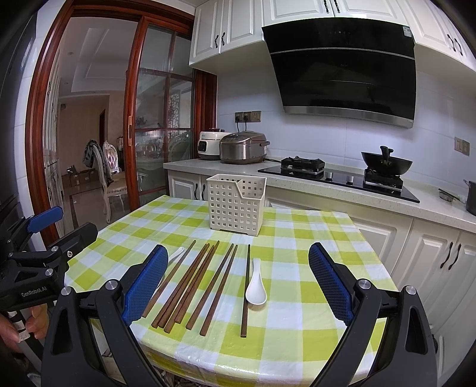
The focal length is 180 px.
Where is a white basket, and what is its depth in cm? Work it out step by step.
Location: (235, 196)
Edge pixels: (208, 201), (263, 206)
Size in pixels = sqrt((263 - 208)^2 + (206 - 201)^2) = 55 px
Physical size: about 14.8 cm
Depth = focal length * physical size / size in pixels = 180 * 14.8 / 55 = 48.4 cm
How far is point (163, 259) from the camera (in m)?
0.103
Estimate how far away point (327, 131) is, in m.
1.099
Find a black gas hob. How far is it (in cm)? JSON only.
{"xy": [392, 187], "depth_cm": 64.4}
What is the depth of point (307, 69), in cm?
84.5
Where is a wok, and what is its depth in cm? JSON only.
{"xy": [387, 165], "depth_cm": 62.2}
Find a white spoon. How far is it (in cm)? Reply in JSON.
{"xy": [256, 296], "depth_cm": 27.3}
